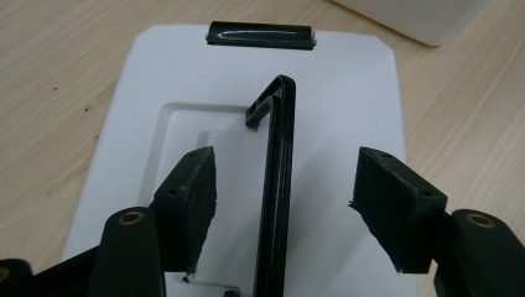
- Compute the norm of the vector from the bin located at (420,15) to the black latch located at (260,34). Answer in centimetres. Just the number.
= 10.9
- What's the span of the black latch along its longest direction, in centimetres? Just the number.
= 6.9
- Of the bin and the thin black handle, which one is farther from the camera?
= bin
